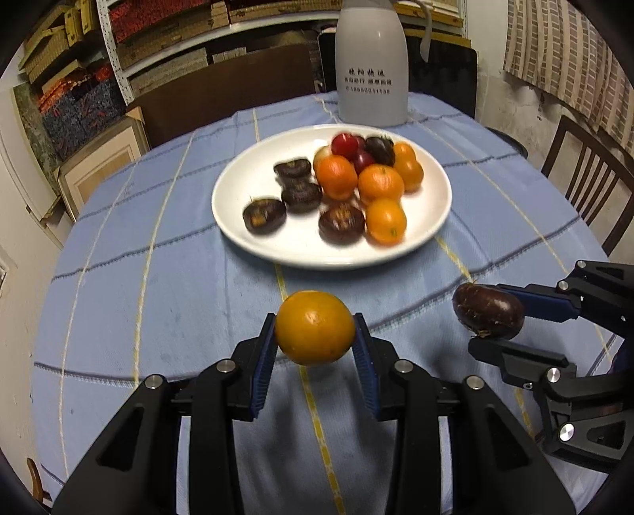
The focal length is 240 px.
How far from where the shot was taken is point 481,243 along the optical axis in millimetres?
206

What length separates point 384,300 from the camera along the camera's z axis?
0.614 ft

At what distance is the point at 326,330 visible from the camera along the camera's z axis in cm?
9.5

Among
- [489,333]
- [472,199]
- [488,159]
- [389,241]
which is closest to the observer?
[489,333]

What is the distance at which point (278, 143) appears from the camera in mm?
313

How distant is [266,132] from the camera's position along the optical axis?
1.356 ft

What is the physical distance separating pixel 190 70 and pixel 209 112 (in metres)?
0.251

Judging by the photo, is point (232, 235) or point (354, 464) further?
point (232, 235)

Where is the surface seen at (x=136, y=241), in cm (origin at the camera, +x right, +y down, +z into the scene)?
(-24.6, -2.7, 27.2)

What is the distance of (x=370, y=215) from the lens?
0.639 feet

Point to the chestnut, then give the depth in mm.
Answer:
(488, 311), 85 mm

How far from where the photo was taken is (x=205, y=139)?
44.5 cm

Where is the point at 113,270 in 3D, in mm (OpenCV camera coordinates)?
(-267, 14, 243)

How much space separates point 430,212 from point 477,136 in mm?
294

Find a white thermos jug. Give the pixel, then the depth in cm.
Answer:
(371, 67), 29.8 cm

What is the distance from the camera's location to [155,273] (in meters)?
0.232

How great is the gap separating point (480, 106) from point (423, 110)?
1190 millimetres

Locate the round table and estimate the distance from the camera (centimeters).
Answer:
[159, 258], 24.5 centimeters

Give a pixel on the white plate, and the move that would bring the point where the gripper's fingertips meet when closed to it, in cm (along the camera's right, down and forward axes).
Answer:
[432,210], offset (11.6, -8.4, 8.5)

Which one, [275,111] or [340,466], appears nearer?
[340,466]

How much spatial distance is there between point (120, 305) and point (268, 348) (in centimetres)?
23.3

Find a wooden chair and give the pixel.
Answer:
(587, 178)
